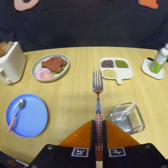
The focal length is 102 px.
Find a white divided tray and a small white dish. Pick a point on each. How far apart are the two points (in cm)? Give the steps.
White divided tray: pixel (126, 73), depth ≈ 44.6 cm
Small white dish: pixel (147, 68), depth ≈ 48.8 cm
Difference in the image plane ≈ 13.8 cm
Depth difference = 48.8 − 44.6 = 4.2 cm
Straight-line distance = √(difference in the image plane² + depth difference²) = √(13.8² + 4.2²) = 14.4 cm
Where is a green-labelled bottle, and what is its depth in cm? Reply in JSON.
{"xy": [160, 58], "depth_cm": 40.3}
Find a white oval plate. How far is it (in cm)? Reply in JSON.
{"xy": [37, 68], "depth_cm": 45.2}
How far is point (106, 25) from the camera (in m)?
0.57
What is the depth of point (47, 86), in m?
0.39
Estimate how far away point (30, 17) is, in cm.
45.7
